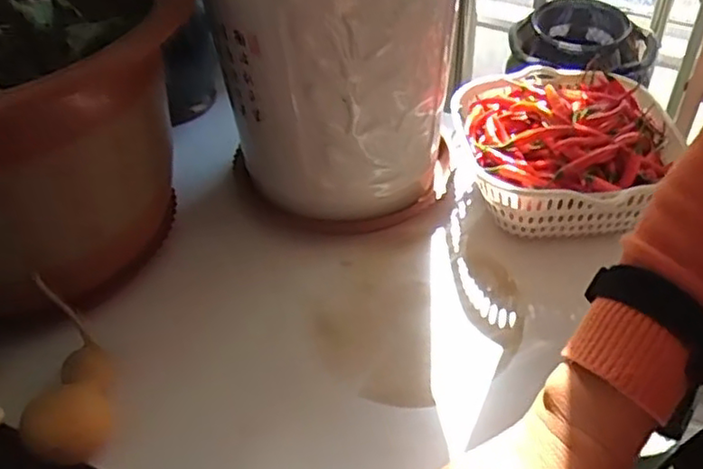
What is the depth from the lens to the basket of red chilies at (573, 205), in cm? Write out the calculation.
Edge pixels: (449, 148), (685, 148)
Real size parallel to the image plane: about 21.5 cm
Size in the image = 685 - 449 = 236 px
Focal length: about 660 px
Depth = focal length * real size / size in the image = 660 * 21.5 / 236 = 60.1 cm
